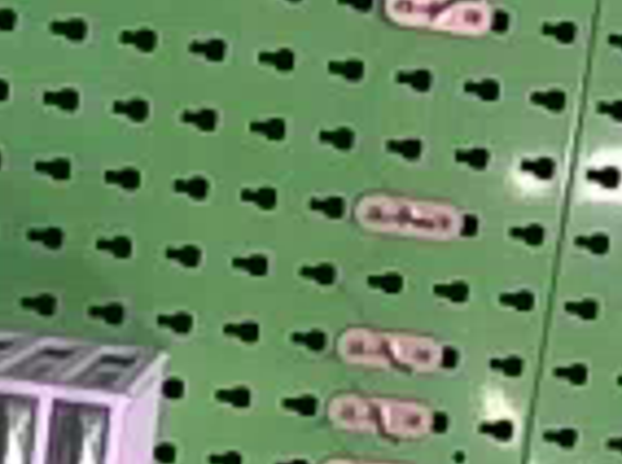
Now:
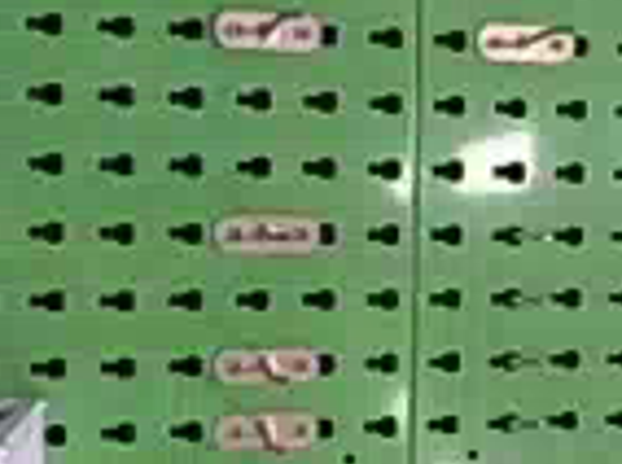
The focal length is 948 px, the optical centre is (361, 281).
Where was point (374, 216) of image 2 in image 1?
[519, 214]
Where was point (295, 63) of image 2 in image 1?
[461, 47]
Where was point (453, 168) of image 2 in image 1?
[609, 174]
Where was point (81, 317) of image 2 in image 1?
[212, 275]
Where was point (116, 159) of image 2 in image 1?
[267, 123]
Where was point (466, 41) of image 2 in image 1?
out of view
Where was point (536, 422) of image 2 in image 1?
out of view
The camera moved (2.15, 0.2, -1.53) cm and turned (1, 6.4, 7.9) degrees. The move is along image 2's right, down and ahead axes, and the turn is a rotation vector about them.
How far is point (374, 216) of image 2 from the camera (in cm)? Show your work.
Same point in image 1: (519, 214)
Lens distortion: small
Corrected for the turn = (519, 214) rotated by (-1, -6.4, -7.9) degrees = (403, 218)
Shift in x = 403 − 374 = 29 px
Pixels from centre = 403 − 361 = 42 px
Depth = (focal length × move right − pixels from centre × move ahead) / shift = (948 × 2.15 − 42 × (-1.53)) / 29 = (2038.2 − (-64.26)) / 29 = 2102.46 / 29 = 72.5 cm
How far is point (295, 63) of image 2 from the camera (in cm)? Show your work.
Same point in image 1: (461, 47)
Lens distortion: small
Corrected for the turn = (461, 47) rotated by (-1, -6.4, -7.9) degrees = (323, 61)
Shift in x = 323 − 295 = 28 px
Pixels from centre = 323 − 361 = -38 px
Depth = (focal length × move right − pixels from centre × move ahead) / shift = (948 × 2.15 − (-38) × (-1.53)) / 28 = (2038.2 − 58.14) / 28 = 1980.06 / 28 = 70.7 cm
